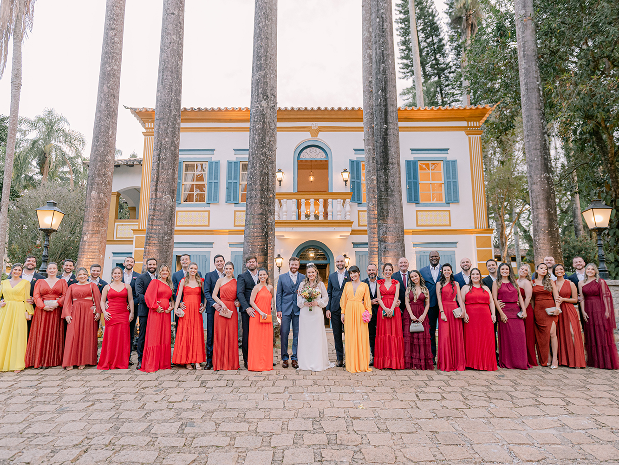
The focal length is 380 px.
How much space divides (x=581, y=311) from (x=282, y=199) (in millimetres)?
8855

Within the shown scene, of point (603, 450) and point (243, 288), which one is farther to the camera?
point (243, 288)

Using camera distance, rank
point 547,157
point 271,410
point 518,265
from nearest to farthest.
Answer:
point 271,410
point 547,157
point 518,265

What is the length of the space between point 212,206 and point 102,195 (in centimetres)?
580

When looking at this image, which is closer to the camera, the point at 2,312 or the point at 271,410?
the point at 271,410

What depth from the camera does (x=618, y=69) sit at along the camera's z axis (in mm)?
8968

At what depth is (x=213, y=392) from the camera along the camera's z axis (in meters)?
4.75

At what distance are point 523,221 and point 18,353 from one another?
2930cm

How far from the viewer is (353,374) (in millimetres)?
5881

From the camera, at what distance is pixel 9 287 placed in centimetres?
597

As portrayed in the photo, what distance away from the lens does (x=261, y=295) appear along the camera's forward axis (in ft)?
20.3

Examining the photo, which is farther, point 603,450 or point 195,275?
point 195,275

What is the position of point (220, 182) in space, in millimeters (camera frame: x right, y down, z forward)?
(-3258, -1812, 13942)

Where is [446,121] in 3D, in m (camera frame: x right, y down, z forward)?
(5.00, -4.06, 14.16)

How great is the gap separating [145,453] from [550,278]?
6.47m

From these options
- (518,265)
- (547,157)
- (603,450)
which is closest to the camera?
(603,450)

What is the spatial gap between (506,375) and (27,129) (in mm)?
34649

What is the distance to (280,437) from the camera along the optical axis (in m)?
3.37

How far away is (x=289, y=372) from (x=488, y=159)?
22.2 meters

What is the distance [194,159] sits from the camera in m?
14.1

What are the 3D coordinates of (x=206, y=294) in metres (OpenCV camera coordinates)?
(-1.68, 1.00, 6.17)

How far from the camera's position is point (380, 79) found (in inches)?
326

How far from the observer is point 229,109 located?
13685mm
